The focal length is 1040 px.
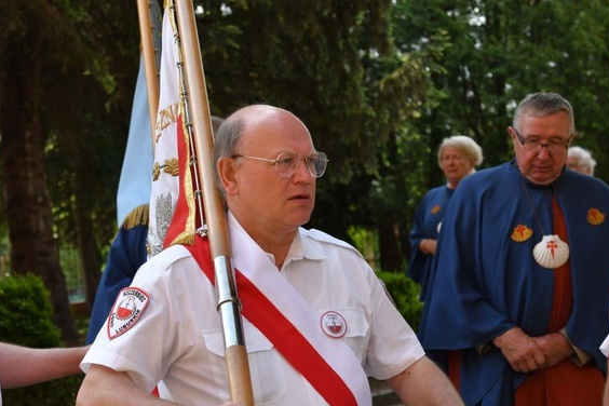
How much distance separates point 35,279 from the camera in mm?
8592

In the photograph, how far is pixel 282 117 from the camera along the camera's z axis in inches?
111

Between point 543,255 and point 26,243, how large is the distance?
9.03 meters

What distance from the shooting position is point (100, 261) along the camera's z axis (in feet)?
67.2

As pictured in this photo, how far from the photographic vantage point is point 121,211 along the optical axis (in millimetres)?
5158

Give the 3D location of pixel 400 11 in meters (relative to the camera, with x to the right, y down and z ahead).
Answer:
(1.91, -3.84, 21.01)

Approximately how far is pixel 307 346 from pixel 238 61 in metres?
9.79

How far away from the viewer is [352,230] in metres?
22.5

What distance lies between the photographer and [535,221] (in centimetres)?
476

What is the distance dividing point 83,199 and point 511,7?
39.3 feet

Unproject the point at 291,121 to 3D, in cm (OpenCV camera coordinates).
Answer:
(-4, -22, 283)

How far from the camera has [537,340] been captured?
4556 millimetres

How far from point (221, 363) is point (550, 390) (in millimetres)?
2416

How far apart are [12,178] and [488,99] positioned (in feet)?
40.4

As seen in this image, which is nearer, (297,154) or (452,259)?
(297,154)

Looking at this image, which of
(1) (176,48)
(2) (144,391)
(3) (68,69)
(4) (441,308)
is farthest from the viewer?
(3) (68,69)

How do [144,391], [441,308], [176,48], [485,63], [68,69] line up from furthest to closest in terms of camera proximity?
[485,63], [68,69], [441,308], [176,48], [144,391]

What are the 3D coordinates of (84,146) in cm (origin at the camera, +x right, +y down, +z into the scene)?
(-301, -78, 1420)

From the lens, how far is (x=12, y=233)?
12526 mm

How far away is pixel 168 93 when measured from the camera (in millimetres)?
4259

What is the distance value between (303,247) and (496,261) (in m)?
2.03

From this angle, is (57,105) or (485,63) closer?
(57,105)

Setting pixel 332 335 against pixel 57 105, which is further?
pixel 57 105
